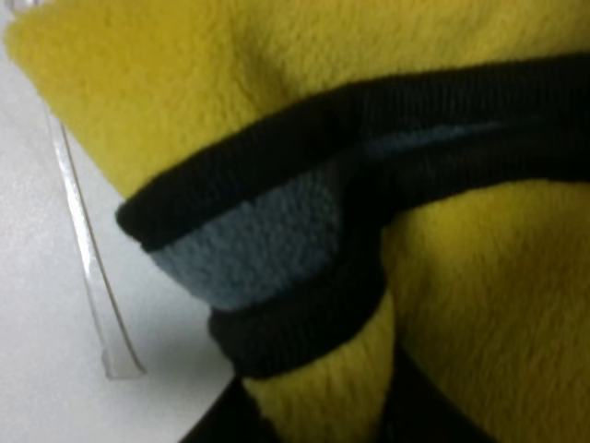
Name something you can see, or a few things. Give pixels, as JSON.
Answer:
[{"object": "towel", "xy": [478, 276]}]

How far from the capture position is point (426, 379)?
95mm

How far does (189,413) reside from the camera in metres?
0.13
